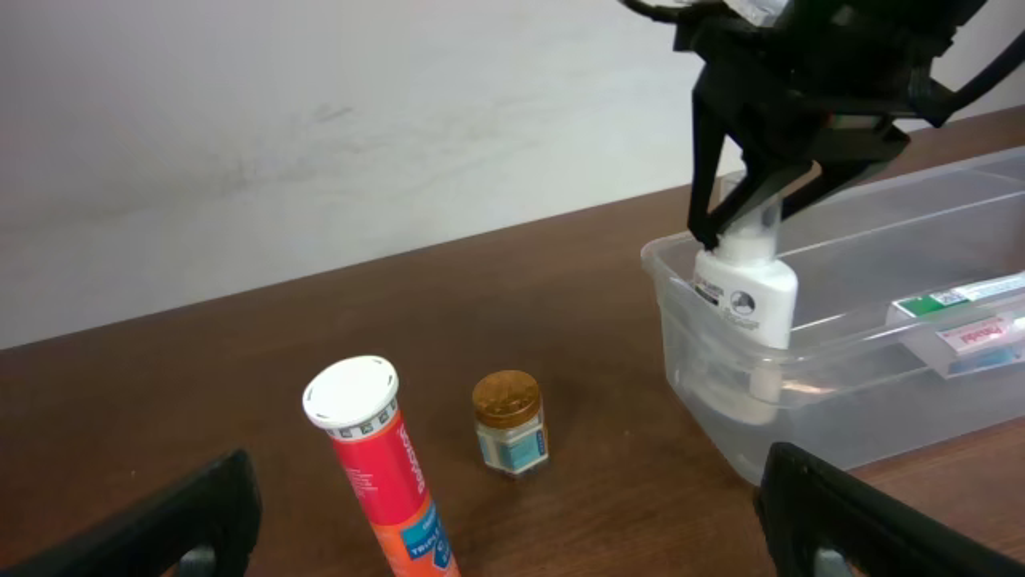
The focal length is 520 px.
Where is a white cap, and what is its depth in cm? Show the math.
Position in the image: (354, 387)
Opposite edges: (308, 413), (395, 369)
Apparent size = sqrt((395 - 308)^2 + (413 - 369)^2) = 97 px
Actual size ≈ 3.2 cm
Depth = focal length * actual size / apparent size = 520 * 3.2 / 97 = 17.2 cm
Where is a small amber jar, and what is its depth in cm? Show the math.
Position in the image: (506, 391)
Opposite edges: (502, 372), (519, 475)
Apparent size = sqrt((519 - 502)^2 + (475 - 372)^2) = 104 px
Actual size ≈ 6.1 cm
Depth = focal length * actual size / apparent size = 520 * 6.1 / 104 = 30.5 cm
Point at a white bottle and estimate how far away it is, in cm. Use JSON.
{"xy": [745, 281], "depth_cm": 25.3}
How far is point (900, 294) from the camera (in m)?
0.373
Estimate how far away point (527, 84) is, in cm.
56.9
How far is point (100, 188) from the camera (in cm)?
52.1
